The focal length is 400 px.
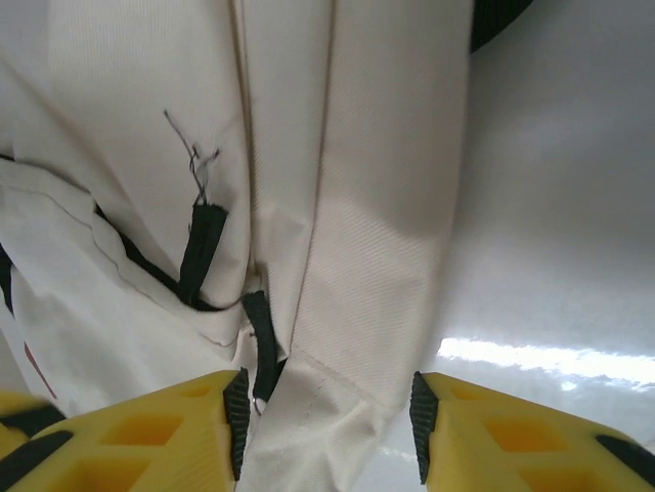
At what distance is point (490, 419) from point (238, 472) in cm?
5.4

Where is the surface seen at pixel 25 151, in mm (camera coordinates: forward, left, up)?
(224, 169, 52)

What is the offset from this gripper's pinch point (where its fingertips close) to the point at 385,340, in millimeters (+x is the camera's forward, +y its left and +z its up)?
(37, -18, 3)

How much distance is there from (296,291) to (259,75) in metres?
0.074

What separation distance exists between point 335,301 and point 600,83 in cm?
9.5

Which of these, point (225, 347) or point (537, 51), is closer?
point (537, 51)

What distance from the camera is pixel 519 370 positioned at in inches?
4.96

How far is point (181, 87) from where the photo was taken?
0.141m

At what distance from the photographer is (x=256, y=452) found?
0.542 ft

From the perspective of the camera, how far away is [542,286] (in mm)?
114

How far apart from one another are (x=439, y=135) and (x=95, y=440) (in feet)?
0.322

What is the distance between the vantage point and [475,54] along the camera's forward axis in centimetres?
10.5

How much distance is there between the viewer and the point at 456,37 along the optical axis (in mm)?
94

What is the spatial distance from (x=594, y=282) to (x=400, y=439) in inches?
4.00

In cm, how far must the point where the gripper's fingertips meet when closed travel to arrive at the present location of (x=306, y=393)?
6.5

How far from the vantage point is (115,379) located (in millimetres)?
278

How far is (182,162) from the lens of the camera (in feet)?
0.515

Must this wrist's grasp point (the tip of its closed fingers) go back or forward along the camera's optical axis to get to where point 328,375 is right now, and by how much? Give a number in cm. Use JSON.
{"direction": "forward", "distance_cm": 5.6}

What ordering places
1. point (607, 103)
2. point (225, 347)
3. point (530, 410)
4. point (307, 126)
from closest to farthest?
point (530, 410) → point (607, 103) → point (307, 126) → point (225, 347)

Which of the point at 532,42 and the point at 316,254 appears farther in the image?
the point at 316,254

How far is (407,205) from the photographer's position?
0.117 metres

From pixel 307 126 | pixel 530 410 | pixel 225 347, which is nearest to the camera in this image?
pixel 530 410

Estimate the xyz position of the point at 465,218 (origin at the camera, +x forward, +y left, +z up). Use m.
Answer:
(0.120, -0.042, 0.008)

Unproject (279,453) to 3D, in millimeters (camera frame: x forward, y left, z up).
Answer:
(168, 19, -88)

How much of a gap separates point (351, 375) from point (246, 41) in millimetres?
116

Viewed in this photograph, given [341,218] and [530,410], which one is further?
[341,218]

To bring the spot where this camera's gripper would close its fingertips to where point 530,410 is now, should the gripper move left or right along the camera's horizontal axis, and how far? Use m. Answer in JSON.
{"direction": "right", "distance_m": 0.035}
